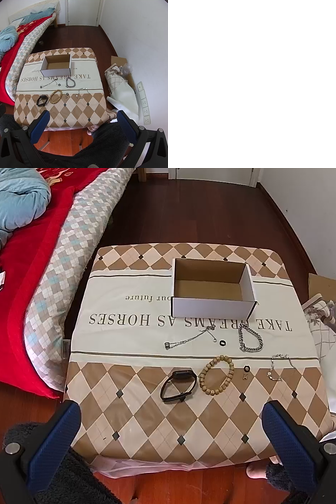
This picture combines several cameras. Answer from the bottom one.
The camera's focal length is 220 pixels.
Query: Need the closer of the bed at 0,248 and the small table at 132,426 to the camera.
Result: small table
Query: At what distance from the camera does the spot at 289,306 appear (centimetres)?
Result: 51.4
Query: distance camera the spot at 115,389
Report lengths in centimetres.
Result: 41.7
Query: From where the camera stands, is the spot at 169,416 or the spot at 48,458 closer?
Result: spot at 48,458
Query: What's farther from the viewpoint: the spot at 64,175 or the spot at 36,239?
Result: spot at 64,175
